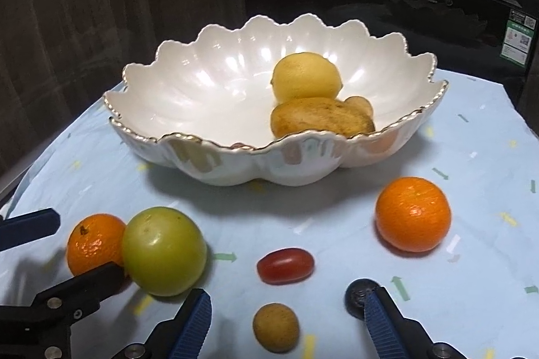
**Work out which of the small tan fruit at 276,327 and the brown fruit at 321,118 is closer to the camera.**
The small tan fruit is in front.

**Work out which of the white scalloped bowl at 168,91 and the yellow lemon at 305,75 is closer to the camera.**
The yellow lemon is in front.

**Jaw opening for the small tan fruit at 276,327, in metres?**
I'd estimate 0.021 metres.

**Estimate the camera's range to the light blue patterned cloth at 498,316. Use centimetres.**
Looks like 12.6 centimetres.

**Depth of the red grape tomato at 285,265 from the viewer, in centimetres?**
The depth is 15.0 centimetres.

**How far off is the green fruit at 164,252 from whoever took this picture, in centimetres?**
I'd say 13.1 centimetres.

